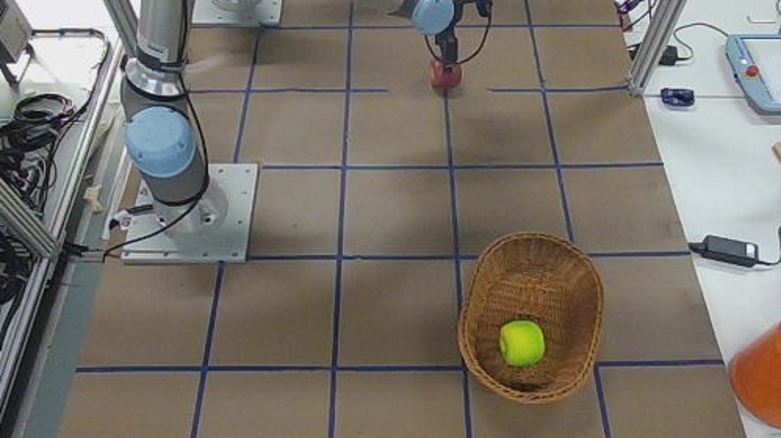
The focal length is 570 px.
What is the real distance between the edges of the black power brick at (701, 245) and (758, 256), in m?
0.119
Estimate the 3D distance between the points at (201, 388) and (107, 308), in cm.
26.4
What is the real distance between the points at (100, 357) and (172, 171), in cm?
37.4
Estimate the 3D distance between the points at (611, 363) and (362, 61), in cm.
95.8
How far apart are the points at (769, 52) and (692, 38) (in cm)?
20.1
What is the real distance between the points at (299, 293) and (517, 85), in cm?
77.3
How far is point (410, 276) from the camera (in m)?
1.159
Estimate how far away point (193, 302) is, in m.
1.133
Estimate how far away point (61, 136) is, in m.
2.240
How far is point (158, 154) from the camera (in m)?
1.019
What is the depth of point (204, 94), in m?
1.410
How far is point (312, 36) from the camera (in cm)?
151.6
